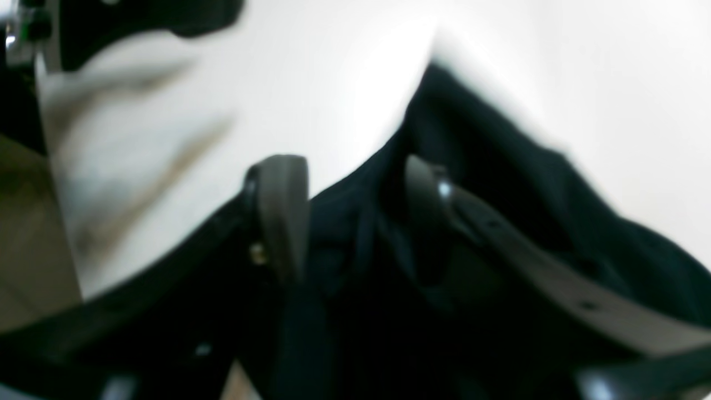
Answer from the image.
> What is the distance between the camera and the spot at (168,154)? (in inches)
8.6
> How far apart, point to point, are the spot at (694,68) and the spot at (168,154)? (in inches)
16.0
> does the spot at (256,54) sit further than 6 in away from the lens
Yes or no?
Yes
